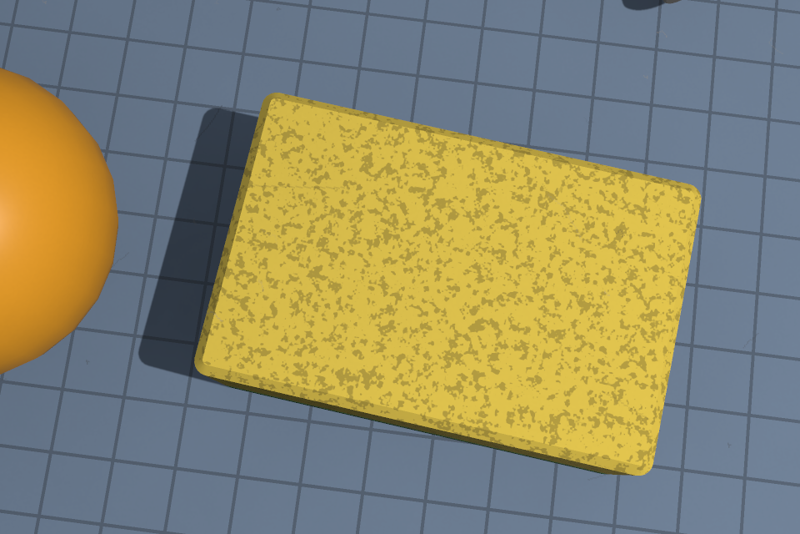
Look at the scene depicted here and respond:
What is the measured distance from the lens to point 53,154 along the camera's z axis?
208 mm

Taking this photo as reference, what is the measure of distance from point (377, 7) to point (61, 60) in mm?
80

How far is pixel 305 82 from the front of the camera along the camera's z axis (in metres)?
0.264

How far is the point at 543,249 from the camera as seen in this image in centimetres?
21.9

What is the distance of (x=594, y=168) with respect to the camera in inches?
8.76

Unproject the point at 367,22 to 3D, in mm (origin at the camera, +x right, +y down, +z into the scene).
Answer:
(-8, -62, 267)

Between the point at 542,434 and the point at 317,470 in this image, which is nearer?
the point at 542,434

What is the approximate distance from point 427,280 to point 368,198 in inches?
0.84

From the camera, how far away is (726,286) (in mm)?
255

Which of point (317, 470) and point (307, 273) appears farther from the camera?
point (317, 470)

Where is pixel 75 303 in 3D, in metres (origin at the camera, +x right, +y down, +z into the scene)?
(-0.066, 0.007, 0.217)

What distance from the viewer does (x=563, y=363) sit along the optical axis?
8.45 inches

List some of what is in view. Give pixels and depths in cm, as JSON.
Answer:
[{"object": "sponge", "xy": [452, 285], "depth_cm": 21.7}]

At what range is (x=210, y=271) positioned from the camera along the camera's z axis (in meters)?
0.255

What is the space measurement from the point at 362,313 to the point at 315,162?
3.3 centimetres

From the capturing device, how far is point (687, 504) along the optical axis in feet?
0.807

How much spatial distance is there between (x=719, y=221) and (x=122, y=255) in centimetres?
14.5
